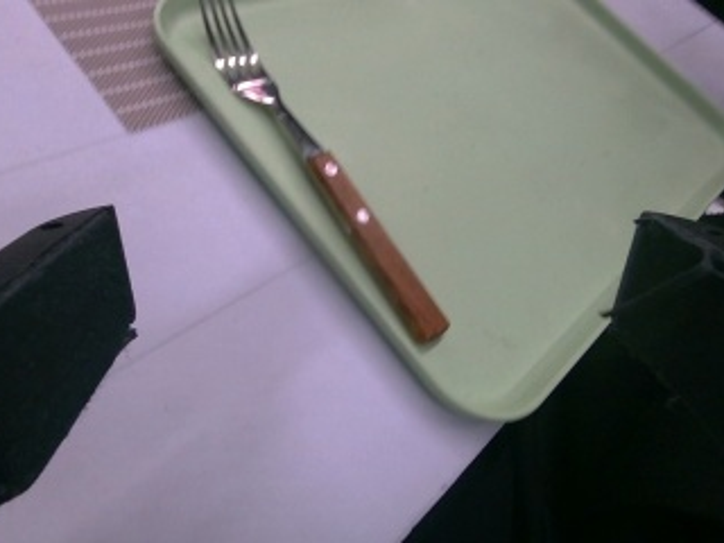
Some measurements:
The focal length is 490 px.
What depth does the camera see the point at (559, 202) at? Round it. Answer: I'd estimate 29 centimeters.
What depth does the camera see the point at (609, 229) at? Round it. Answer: I'd estimate 30 centimeters.
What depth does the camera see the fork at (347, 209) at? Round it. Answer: I'd estimate 22 centimeters.
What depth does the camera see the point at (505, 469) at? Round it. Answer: I'd estimate 20 centimeters.
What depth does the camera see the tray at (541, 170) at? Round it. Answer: I'd estimate 30 centimeters.
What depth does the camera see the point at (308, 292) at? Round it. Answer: I'd estimate 21 centimeters.
